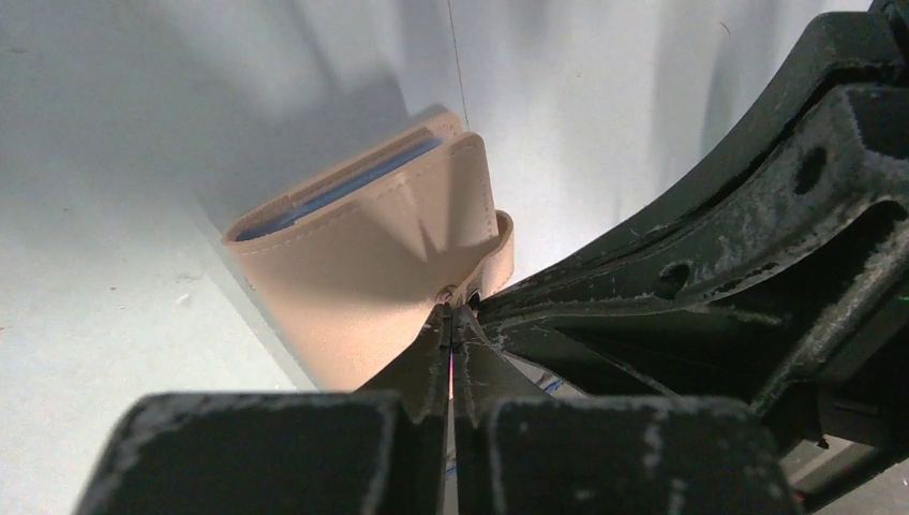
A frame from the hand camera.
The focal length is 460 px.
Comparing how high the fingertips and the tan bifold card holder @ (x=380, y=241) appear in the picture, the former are lower.
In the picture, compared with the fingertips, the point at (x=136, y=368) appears lower.
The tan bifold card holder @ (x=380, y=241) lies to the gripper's left.
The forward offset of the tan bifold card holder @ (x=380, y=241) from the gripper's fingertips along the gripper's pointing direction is 0.6 cm.
